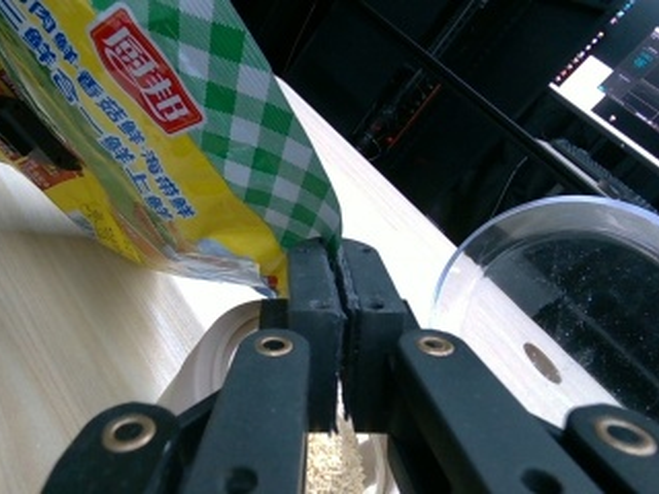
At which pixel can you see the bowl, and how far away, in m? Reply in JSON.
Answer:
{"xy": [209, 361], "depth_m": 0.103}

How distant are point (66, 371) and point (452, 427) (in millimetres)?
190

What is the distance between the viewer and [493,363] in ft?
1.431

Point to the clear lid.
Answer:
[596,309]

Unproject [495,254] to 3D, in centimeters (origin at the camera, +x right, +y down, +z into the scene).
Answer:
(6.0, 0.3, 16.8)

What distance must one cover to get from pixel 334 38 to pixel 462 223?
40.57 inches

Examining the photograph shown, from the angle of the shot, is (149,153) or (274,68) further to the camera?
(274,68)

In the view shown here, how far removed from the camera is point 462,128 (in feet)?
6.574

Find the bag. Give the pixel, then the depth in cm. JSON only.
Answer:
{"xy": [194, 132], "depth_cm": 9.1}

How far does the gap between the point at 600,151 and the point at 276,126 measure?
1935 mm

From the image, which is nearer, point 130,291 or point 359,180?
point 130,291

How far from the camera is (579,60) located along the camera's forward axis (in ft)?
5.314

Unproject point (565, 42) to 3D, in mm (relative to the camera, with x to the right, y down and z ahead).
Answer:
(844, -738, 1679)

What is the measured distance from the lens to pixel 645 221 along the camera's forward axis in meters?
0.136

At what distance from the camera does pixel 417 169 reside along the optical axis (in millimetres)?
2100

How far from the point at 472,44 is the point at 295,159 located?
7.567 feet

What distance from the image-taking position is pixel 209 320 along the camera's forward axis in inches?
10.27

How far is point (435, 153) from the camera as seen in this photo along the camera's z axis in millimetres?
2060

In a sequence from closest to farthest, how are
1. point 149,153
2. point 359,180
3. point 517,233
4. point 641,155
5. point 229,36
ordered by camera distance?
point 229,36
point 149,153
point 517,233
point 359,180
point 641,155

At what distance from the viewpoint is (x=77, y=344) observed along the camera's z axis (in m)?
0.200
